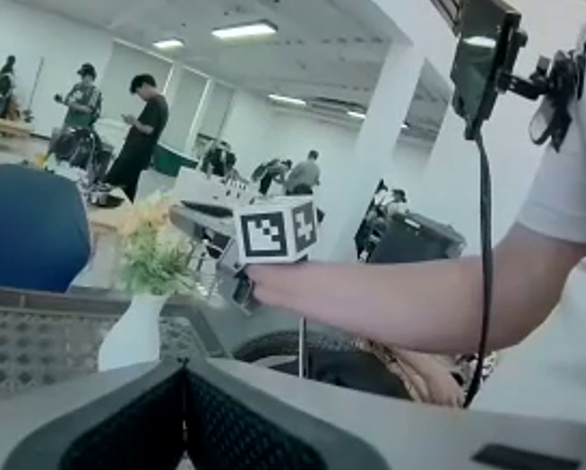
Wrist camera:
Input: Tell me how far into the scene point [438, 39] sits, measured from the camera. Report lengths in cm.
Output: Depth: 285.9 centimeters.
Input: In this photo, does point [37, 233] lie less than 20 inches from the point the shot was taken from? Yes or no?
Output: no
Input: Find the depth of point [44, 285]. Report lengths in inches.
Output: 32.3 inches or so.
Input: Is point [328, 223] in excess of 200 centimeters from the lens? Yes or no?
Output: yes
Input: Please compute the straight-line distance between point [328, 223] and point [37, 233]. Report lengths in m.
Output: approx 2.564 meters
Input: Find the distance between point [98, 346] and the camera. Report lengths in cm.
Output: Roughly 56.3 centimeters from the viewpoint.
